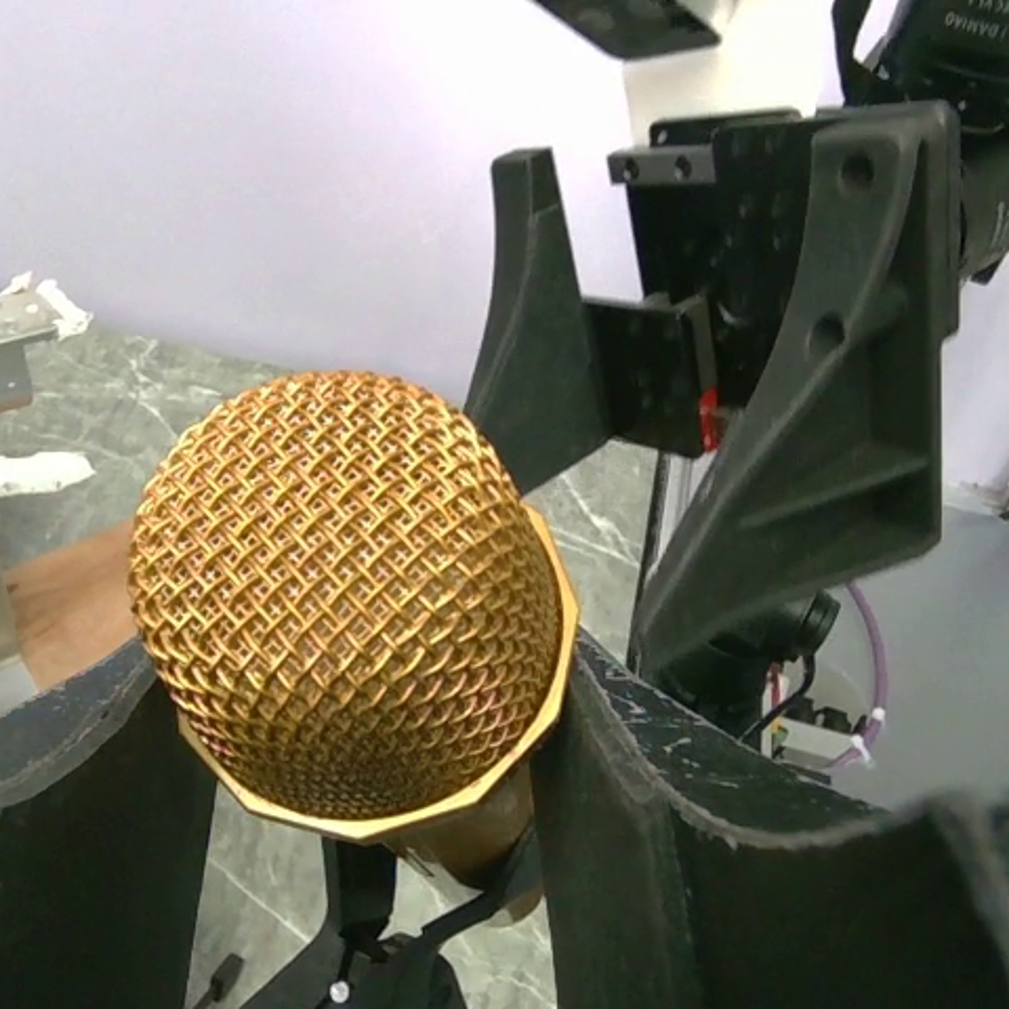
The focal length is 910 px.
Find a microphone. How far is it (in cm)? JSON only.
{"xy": [347, 600], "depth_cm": 8.9}
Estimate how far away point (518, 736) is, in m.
0.102
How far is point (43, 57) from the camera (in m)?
0.756
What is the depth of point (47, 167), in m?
0.824
